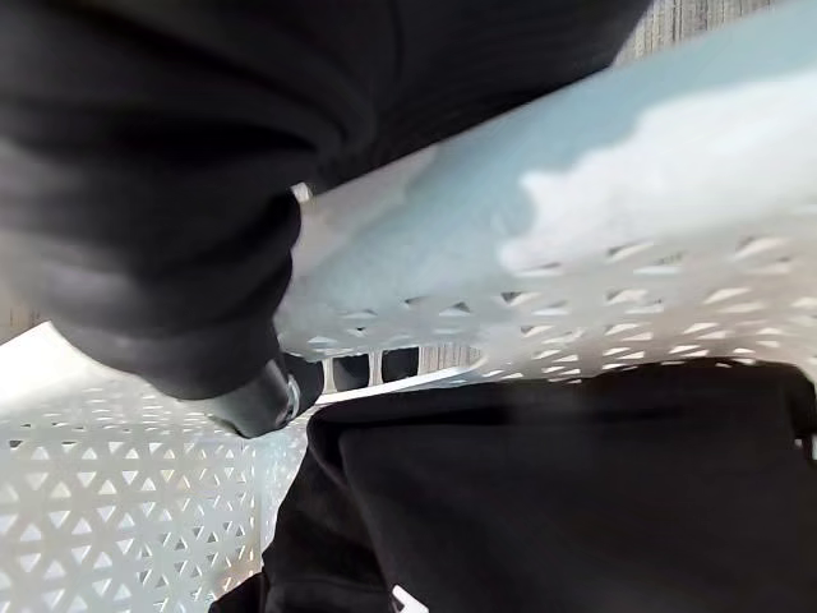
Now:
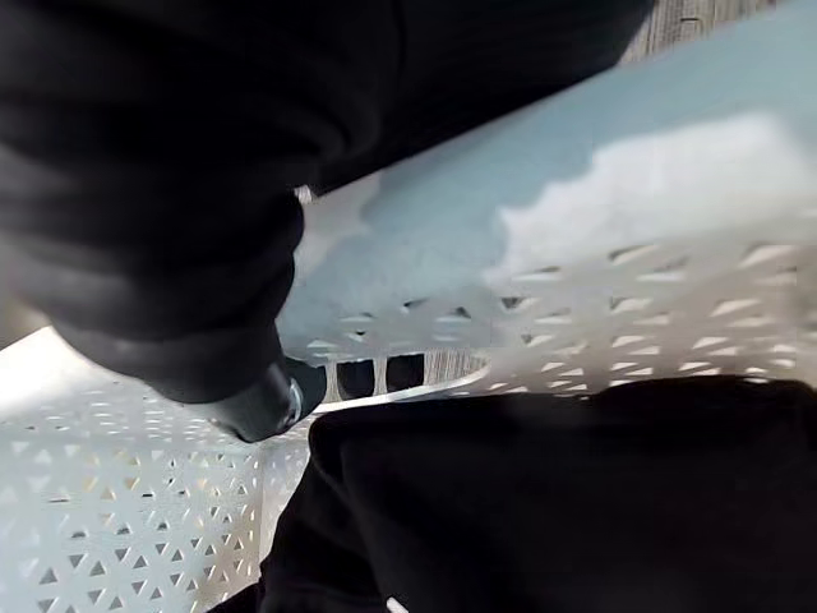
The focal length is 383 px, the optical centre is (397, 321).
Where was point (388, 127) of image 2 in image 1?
on the gripper
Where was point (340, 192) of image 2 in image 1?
on the gripper
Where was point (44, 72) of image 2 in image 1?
on the gripper
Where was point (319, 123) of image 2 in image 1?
on the gripper
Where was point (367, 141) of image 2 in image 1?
on the gripper
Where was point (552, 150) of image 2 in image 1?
moved
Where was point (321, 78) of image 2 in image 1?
on the gripper
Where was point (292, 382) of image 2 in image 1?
on the gripper
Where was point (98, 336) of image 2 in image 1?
on the gripper
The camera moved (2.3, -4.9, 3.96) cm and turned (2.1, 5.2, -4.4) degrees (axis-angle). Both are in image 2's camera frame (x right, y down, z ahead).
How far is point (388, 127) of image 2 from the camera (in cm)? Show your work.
Same point in image 1: it moves with the camera, so can't triangulate
Depth ≈ 5.9 cm
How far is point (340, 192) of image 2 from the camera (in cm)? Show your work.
Same point in image 1: it moves with the camera, so can't triangulate
Depth ≈ 6.7 cm
